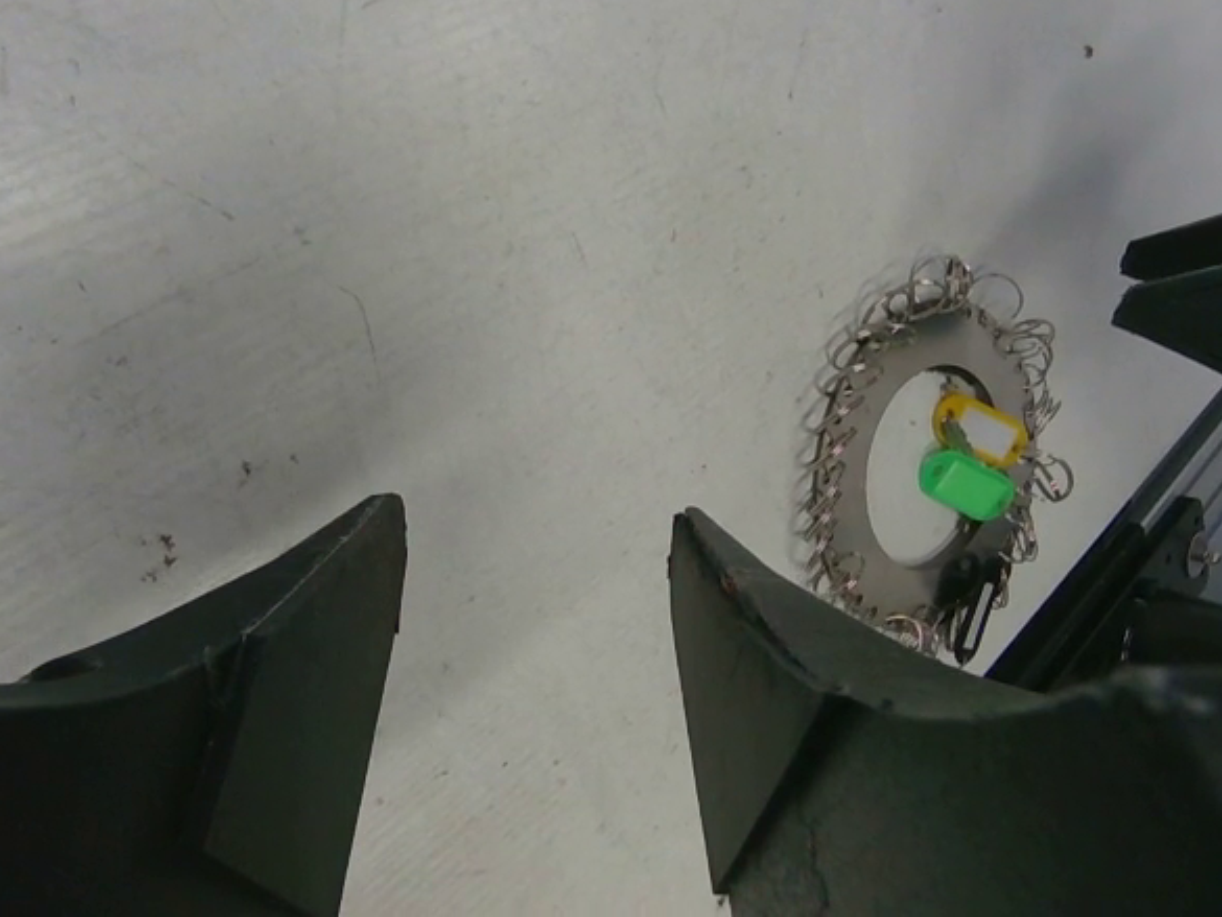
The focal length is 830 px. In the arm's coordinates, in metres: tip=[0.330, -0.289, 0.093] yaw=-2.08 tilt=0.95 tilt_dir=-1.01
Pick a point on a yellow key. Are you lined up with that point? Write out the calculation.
Yellow key: pixel (995, 435)
Going straight down, the gripper lands at: (380, 467)
Gap right in the image ≈ 0.274 m
Gap up in the image ≈ -0.005 m (as if seen from straight overhead; perspective puts the point's pixel above the landing spot)
Image right, in the arm's axes = (cos(yaw), sin(yaw)) = (cos(-2.08), sin(-2.08)) = (-0.487, -0.873)
Image up, in the arm's axes = (-sin(yaw), cos(yaw)) = (0.873, -0.487)
Move = gap right × image right + gap up × image up = 0.274 × (-0.487, -0.873) + (-0.005) × (0.873, -0.487) = (-0.138, -0.237) m
Target = tip + move = (0.330, -0.289) + (-0.138, -0.237) = (0.192, -0.526) m
Distance to move = √((-0.138)² + (-0.237)²) = 0.274 m
Lined up (within 0.02 m)? 0.274 ≥ 0.02, so no
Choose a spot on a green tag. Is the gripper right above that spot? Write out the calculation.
Green tag: pixel (957, 479)
Going straight down, the gripper lands at: (380, 467)
Gap right in the image ≈ 0.251 m
Gap up in the image ≈ -0.023 m
Image right, in the arm's axes = (cos(yaw), sin(yaw)) = (cos(-2.08), sin(-2.08)) = (-0.487, -0.873)
Image up, in the arm's axes = (-sin(yaw), cos(yaw)) = (0.873, -0.487)
Move = gap right × image right + gap up × image up = 0.251 × (-0.487, -0.873) + (-0.023) × (0.873, -0.487) = (-0.142, -0.208) m
Target = tip + move = (0.330, -0.289) + (-0.142, -0.208) = (0.188, -0.497) m
Distance to move = √((-0.142)² + (-0.208)²) = 0.252 m
Lined up (within 0.02 m)? 0.252 ≥ 0.02, so no
